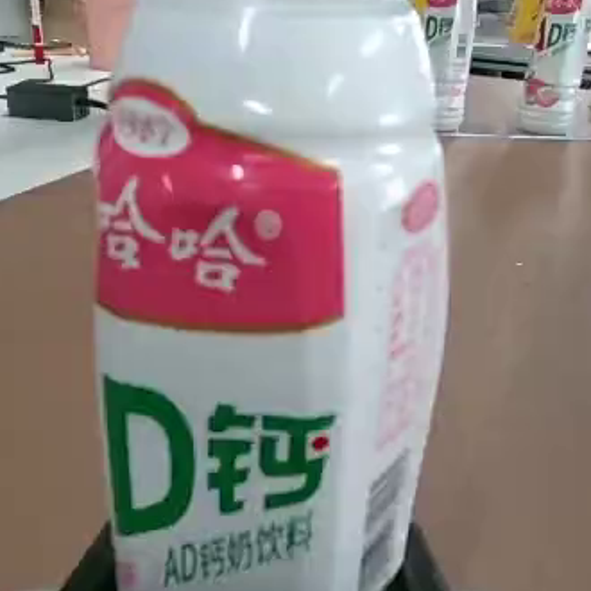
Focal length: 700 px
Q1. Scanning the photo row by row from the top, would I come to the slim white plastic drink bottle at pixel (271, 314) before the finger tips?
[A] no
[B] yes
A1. B

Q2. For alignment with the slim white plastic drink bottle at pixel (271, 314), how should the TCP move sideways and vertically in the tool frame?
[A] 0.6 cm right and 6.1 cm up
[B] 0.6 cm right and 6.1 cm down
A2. A

